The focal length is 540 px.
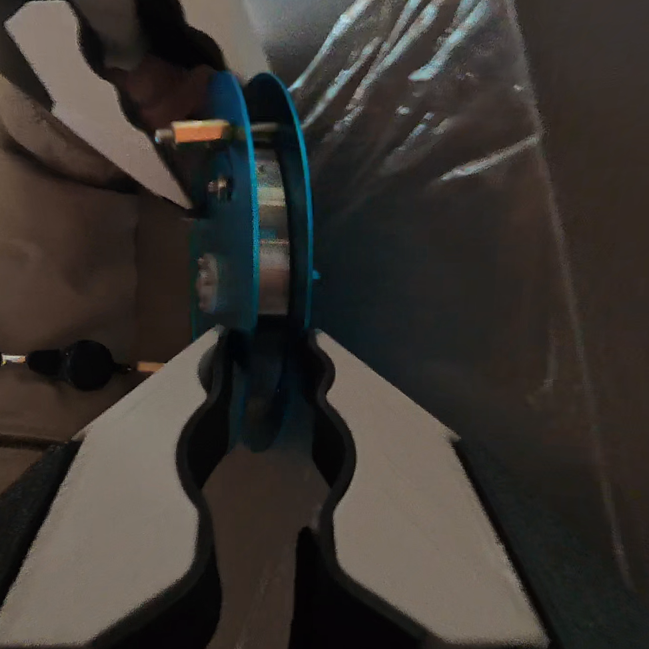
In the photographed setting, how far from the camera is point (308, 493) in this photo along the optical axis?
162 mm

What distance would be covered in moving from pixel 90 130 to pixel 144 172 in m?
0.03

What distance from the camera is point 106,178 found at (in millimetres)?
386

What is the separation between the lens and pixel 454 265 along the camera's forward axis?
0.14 meters

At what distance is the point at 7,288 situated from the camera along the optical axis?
1.075ft

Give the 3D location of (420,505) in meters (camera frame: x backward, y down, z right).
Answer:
(-0.080, 0.028, 0.014)

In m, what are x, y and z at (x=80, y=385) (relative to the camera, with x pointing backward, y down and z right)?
(-0.320, 0.039, -0.154)

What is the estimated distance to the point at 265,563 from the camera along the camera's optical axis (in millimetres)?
172

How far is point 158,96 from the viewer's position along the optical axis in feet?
0.84

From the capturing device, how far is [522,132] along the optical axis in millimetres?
132

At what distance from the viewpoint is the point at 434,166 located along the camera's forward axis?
153 mm

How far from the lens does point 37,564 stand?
6.5 centimetres

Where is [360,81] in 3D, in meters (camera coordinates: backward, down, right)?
(-0.191, -0.079, 0.011)
